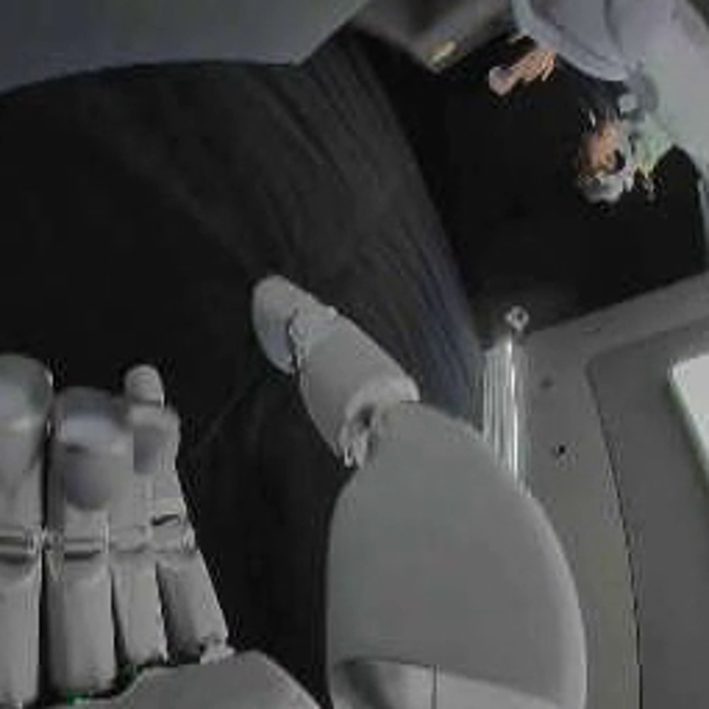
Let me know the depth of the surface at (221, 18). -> 37.4 centimetres
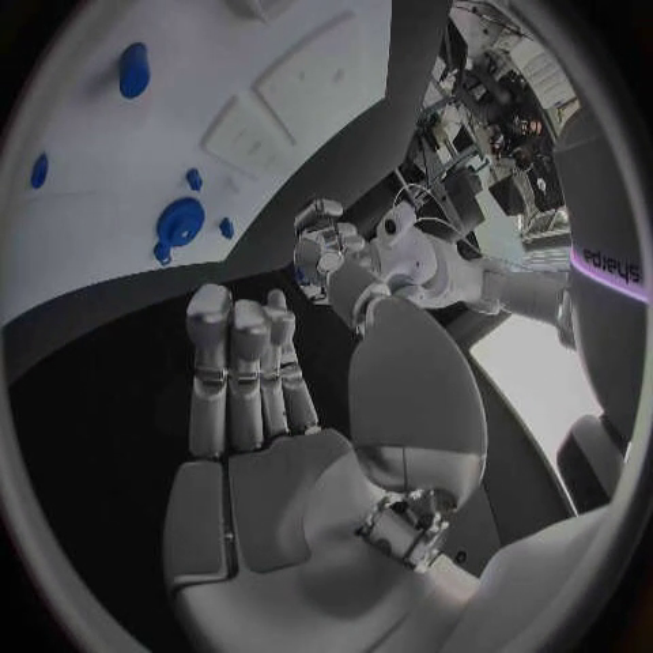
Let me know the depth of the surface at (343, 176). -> 40.0 centimetres
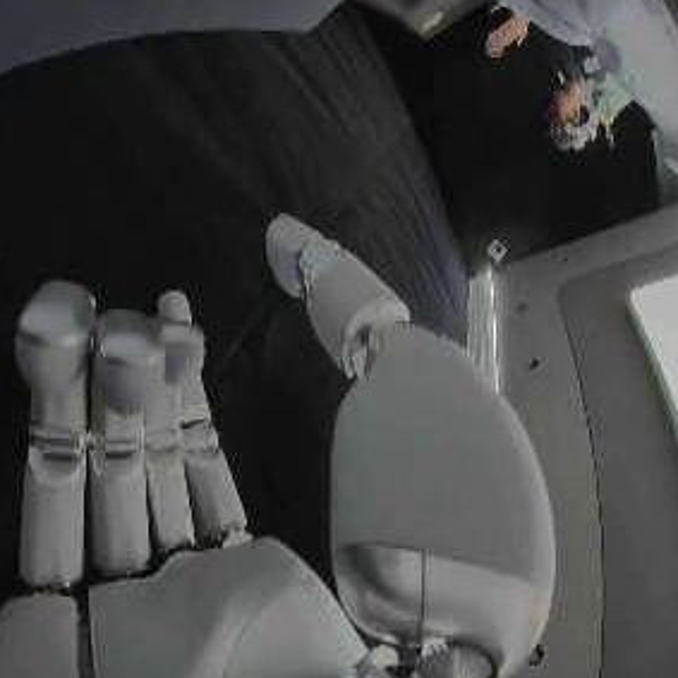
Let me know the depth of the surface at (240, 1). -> 34.8 centimetres
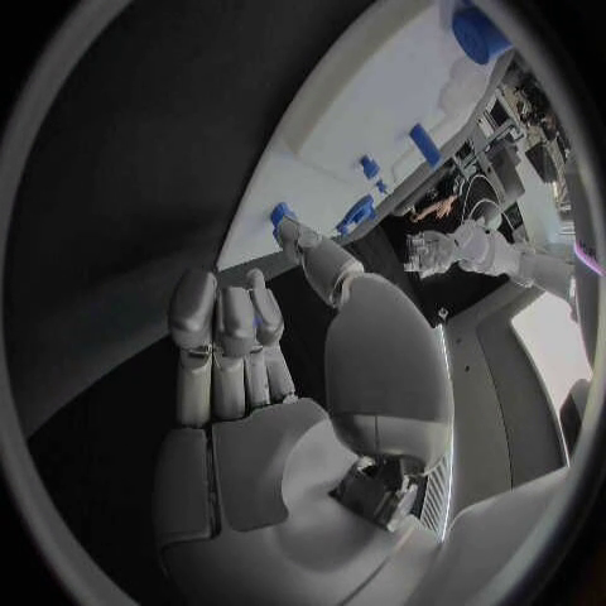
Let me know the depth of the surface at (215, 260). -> 14.3 centimetres
